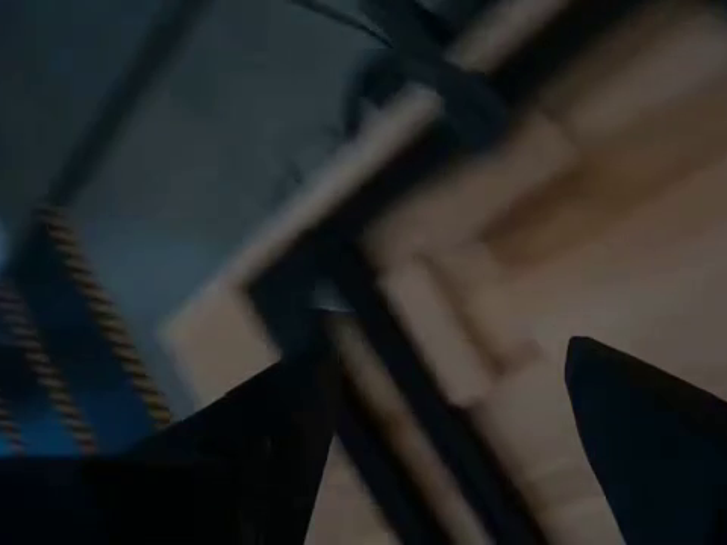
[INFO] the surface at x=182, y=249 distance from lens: 1.60 m
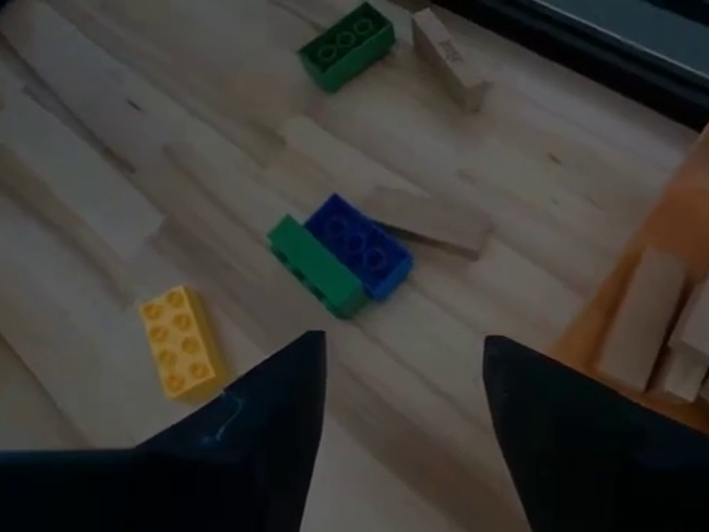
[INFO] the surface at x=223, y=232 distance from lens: 0.33 m
